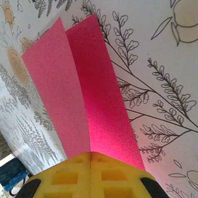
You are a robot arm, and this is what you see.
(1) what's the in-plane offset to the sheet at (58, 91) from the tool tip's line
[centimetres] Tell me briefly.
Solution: 2.4 centimetres to the left and 2.5 centimetres up, then it's aligned.
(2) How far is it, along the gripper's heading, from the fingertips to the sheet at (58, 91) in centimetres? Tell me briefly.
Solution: 4.5 centimetres in the pointing direction.
